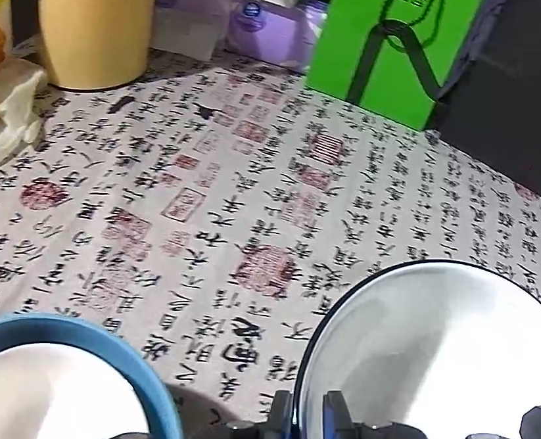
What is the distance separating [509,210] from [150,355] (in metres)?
0.466

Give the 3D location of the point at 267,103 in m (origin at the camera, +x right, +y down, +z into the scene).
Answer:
(-0.005, -0.148, 0.617)

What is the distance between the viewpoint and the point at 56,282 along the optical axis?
358mm

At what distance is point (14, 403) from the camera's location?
24.2 cm

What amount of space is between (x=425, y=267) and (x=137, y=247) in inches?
11.25

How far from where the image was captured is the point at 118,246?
1.294ft

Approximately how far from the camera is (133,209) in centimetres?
43.1

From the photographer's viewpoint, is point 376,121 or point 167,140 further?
point 376,121

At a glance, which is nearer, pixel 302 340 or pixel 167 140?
pixel 302 340

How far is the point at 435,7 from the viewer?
0.553m

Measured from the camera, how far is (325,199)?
0.499 m

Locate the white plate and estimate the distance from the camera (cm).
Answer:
[443,357], 18.5 cm

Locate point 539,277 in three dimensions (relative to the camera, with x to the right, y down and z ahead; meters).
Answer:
(0.301, 0.058, 0.490)

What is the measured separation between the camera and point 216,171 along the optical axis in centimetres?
49.4

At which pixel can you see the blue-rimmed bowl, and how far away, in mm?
(42, 401), 254 mm

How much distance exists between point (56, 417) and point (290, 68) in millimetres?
578

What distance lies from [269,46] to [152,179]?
0.322m

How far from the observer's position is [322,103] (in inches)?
25.71

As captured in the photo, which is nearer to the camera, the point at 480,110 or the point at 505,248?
the point at 505,248
